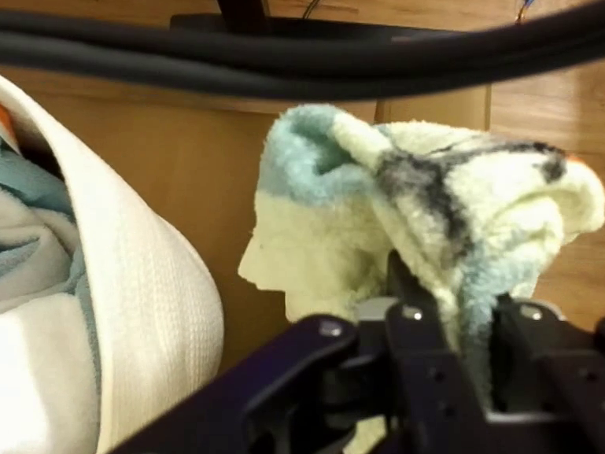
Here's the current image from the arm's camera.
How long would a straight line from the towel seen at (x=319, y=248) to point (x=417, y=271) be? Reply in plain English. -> It comes to 3.5cm.
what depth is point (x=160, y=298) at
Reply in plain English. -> Somewhere near 51.3cm.
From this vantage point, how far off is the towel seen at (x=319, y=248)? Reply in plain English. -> It's roughly 16.8cm from the lens.
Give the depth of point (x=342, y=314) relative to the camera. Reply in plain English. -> Its depth is about 16.6cm.
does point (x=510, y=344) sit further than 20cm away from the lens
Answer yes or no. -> no
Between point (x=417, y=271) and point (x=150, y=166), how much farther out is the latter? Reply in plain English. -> Roughly 60.9cm farther from the camera.
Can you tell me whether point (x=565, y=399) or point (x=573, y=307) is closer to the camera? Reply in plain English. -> It looks like point (x=565, y=399) is nearer.
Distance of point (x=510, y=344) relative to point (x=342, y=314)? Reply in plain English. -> My estimate is 5.3cm.
